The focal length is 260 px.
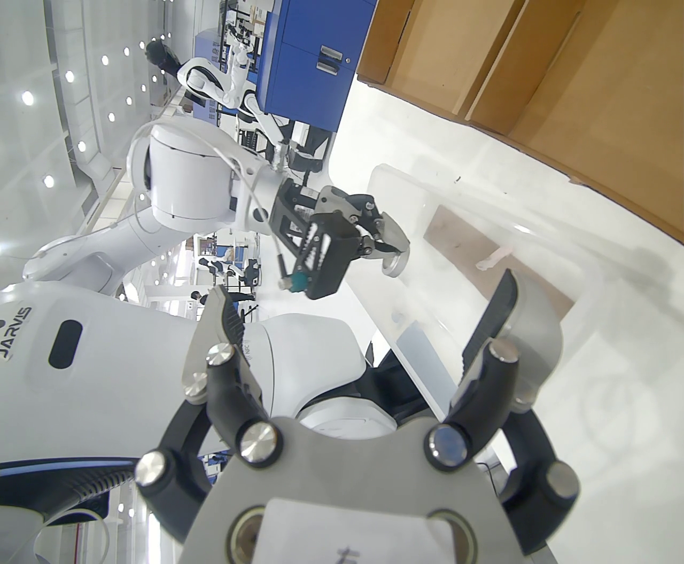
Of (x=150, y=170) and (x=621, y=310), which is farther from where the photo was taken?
(x=150, y=170)

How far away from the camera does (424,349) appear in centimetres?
39.9

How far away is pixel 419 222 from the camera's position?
42.2 cm

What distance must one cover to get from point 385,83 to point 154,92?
22.348ft

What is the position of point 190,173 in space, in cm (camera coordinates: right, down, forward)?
(-15.1, -8.8, 23.3)

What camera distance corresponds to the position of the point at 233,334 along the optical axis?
97 mm

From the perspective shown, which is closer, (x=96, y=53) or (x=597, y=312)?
(x=597, y=312)

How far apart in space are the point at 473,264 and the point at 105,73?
6145mm

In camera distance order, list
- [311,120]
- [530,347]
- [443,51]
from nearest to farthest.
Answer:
[530,347] < [443,51] < [311,120]

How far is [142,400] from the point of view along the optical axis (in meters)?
0.306

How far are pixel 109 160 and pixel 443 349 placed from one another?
20.419ft

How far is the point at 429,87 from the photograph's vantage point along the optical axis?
1.320ft

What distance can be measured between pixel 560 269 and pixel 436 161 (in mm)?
231

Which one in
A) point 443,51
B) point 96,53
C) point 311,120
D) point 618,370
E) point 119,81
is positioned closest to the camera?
point 618,370

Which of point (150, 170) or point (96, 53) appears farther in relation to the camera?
point (96, 53)

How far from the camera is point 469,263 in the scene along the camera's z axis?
339 millimetres

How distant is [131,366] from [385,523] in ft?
1.347

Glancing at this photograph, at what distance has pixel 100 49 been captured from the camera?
3.426 meters

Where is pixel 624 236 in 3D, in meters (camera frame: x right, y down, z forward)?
(0.232, -0.025, 0.209)

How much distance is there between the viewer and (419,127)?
16.80 inches

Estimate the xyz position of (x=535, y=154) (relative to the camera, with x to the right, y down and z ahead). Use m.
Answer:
(0.182, -0.111, 0.250)

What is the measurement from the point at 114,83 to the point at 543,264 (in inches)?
250.39

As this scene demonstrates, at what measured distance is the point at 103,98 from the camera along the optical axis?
12.362 feet
